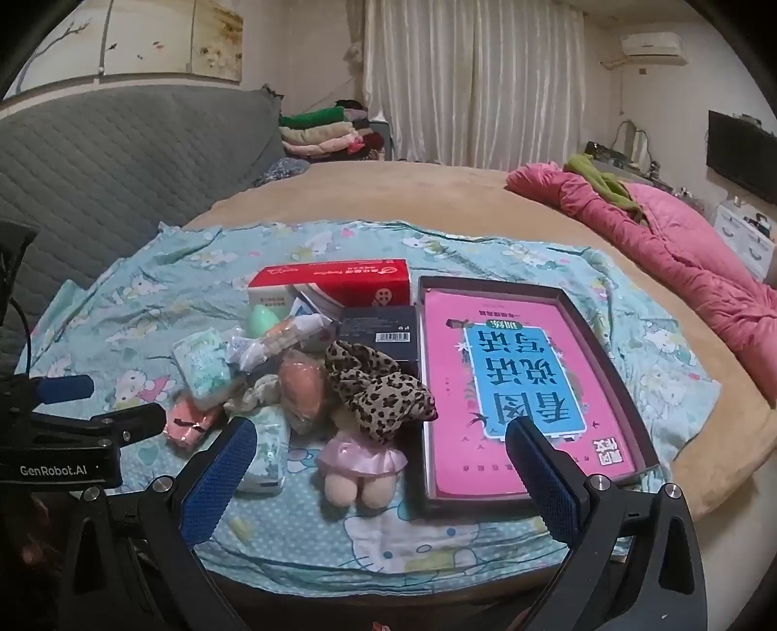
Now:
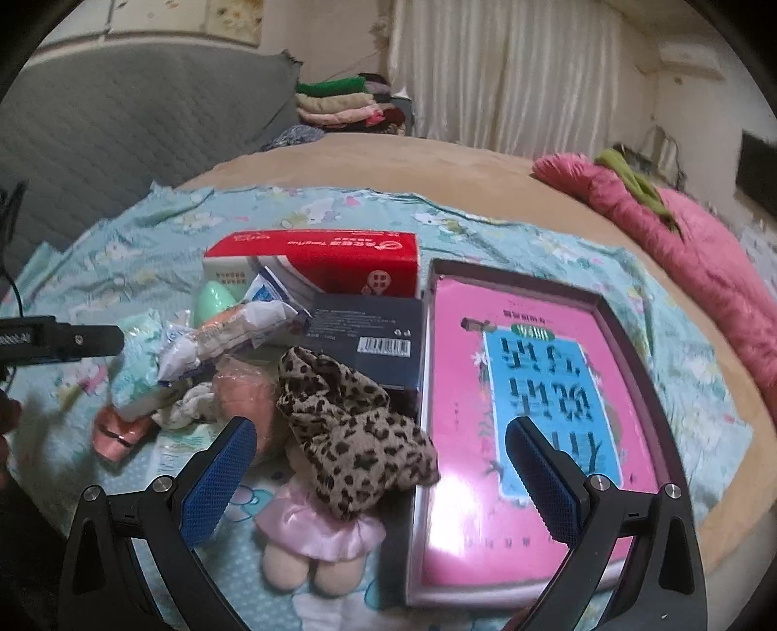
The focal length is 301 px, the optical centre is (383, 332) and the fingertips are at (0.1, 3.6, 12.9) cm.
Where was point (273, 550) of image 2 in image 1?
[332, 477]
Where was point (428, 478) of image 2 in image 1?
[430, 412]
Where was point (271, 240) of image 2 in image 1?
[300, 272]
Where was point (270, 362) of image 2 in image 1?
[319, 353]
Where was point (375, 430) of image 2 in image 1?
[394, 384]
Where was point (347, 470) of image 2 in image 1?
[380, 408]
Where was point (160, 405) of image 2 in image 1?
[231, 396]
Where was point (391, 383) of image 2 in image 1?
[400, 358]
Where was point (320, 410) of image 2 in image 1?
[358, 376]
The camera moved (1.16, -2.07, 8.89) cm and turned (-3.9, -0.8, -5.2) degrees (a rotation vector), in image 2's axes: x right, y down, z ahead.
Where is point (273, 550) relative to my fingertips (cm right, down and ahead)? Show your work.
Same point in image 1: (332, 477)
Lens distortion: too large to triangulate
Depth ≈ 10.9 cm
Right of the camera ≈ -5.3 cm
Down from the camera ≈ 10.5 cm
Offset = (right, down, depth) - fingertips = (-5.3, 10.5, 10.9) - (0.1, 3.6, 12.9) = (-5.4, 6.9, -2.0) cm
If I closed now, would that point be between the fingertips? no
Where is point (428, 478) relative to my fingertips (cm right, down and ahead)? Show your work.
Same point in image 1: (430, 412)
Lens distortion: too large to triangulate
Depth ≈ 12.5 cm
Right of the camera ≈ 2.0 cm
Down from the camera ≈ 6.7 cm
Offset = (right, down, depth) - fingertips = (2.0, 6.7, 12.5) - (0.1, 3.6, 12.9) = (1.9, 3.1, -0.4) cm
If I closed now, would that point be between the fingertips? no
